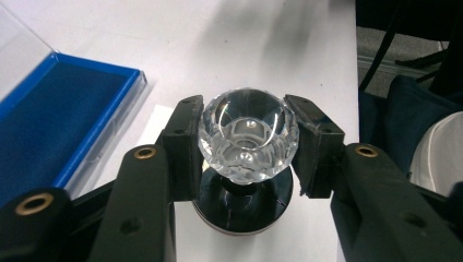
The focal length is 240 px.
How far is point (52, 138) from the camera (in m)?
0.163
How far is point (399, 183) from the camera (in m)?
0.063
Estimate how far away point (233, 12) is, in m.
0.269
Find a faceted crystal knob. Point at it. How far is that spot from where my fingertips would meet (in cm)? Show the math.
Where the fingertips would meet: pixel (242, 120), depth ~ 10.8 cm
Faceted crystal knob: pixel (248, 141), depth ~ 9.6 cm
Forward = object depth - fingertip depth = 9.6 - 10.8 = -1.2 cm
Right of the fingertips ~ 0.2 cm
Down from the fingertips ~ 0.9 cm
Straight-line distance = sqrt(forward**2 + right**2 + down**2) = sqrt((-1.2)**2 + 0.2**2 + 0.9**2) = 1.5 cm
